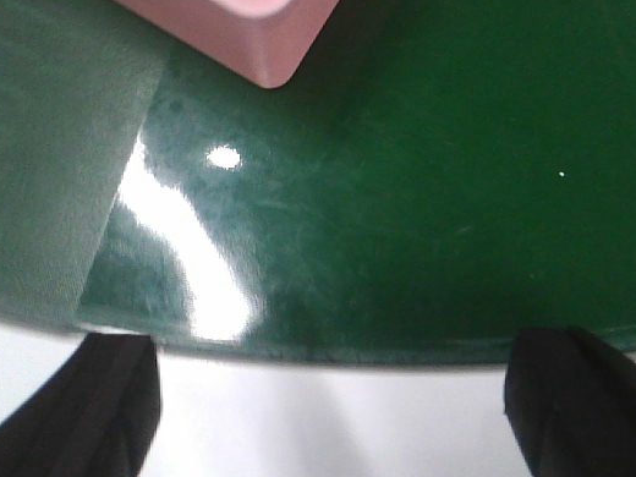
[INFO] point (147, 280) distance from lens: 28 centimetres
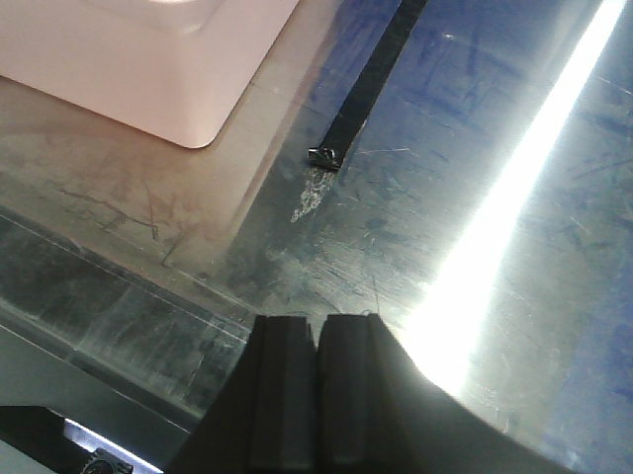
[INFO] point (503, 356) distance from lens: 22 centimetres
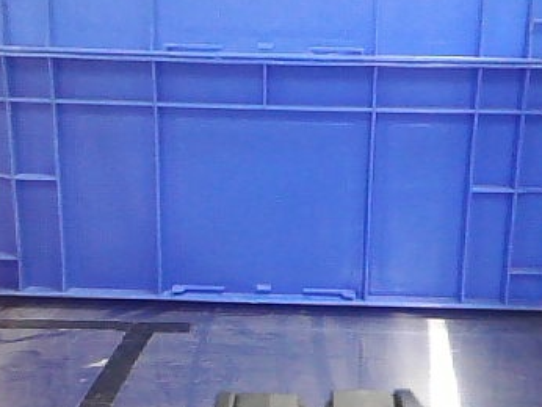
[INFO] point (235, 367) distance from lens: 44 centimetres
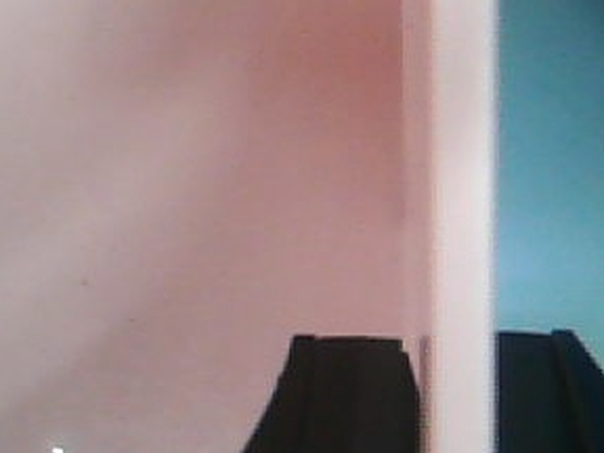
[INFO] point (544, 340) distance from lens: 10 centimetres
